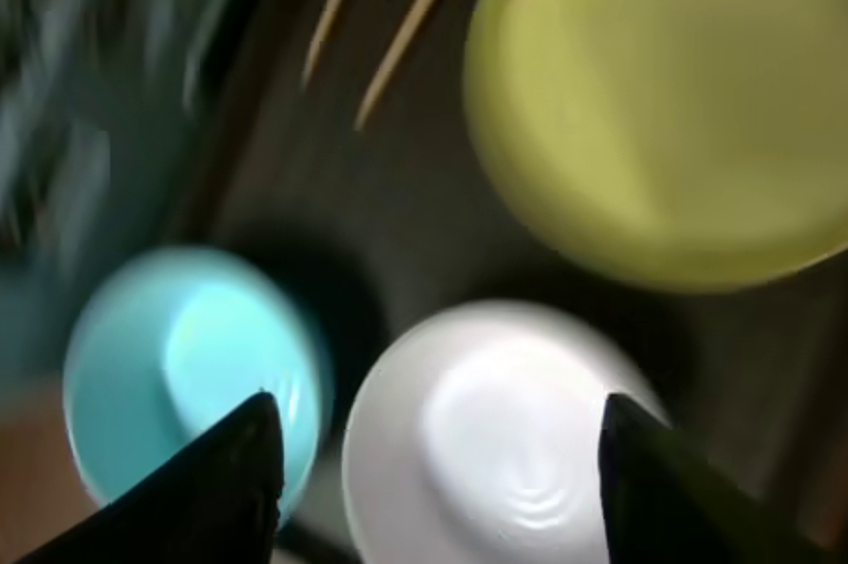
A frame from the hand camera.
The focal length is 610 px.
Prompt: the white bowl located at <495, 434> less than 100 millimetres from the end effector fingertips
Write 1 for yes and 0 for no.
Response: 0

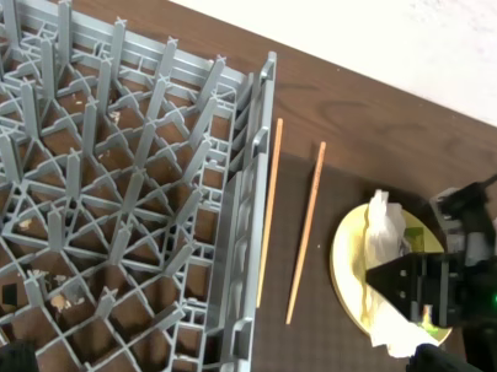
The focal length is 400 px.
Prompt: the grey dishwasher rack located at <74, 184> less than 200 millimetres from the end effector fingertips
Write 1 for yes and 0 for no.
Response: 0

